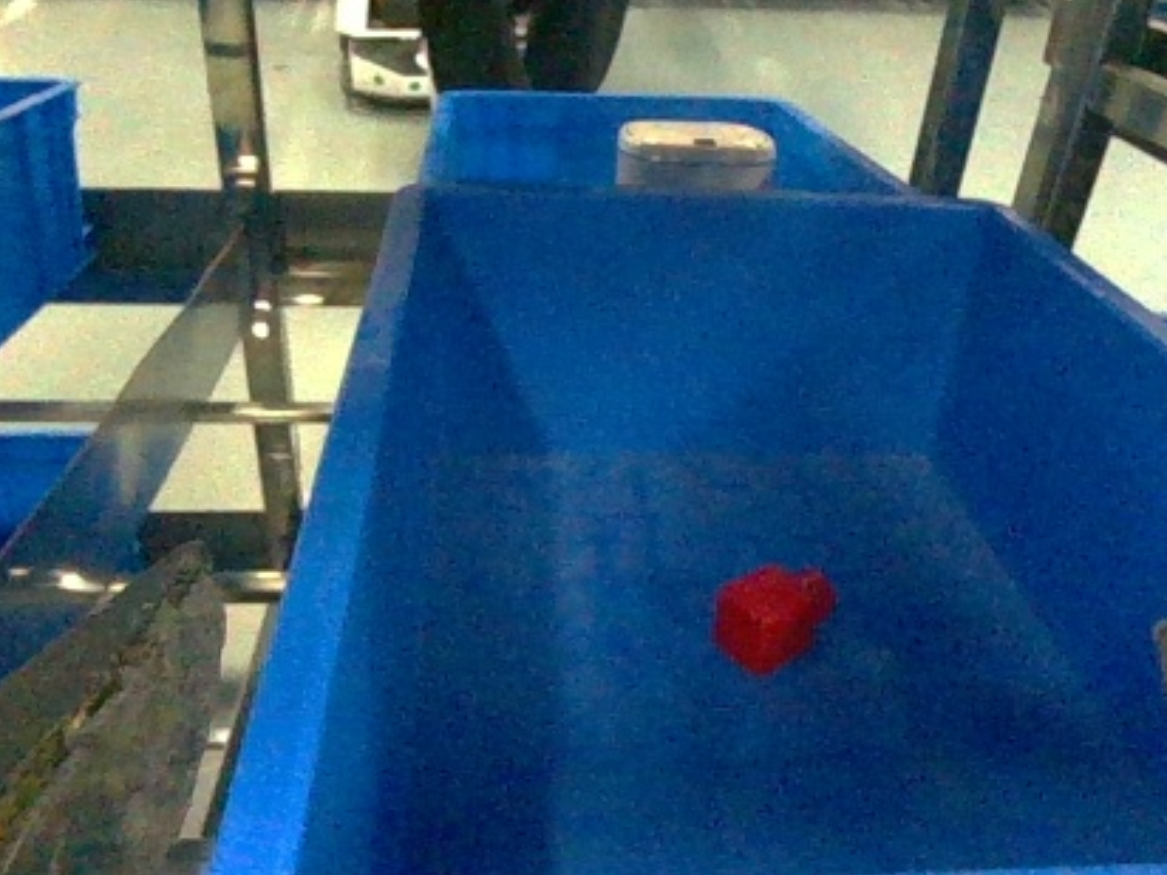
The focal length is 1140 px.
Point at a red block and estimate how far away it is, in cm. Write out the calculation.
Pixel: (774, 607)
Edge pixels: (715, 620), (822, 620)
Size in the image = 822 - 715 = 107 px
Physical size ≈ 5.3 cm
Depth = focal length * physical size / size in the image = 1140 * 5.3 / 107 = 56.5 cm
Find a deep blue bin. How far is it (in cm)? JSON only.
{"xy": [735, 831], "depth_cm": 45.9}
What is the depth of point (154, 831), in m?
0.086
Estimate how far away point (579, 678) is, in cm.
53.1
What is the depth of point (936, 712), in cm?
51.8
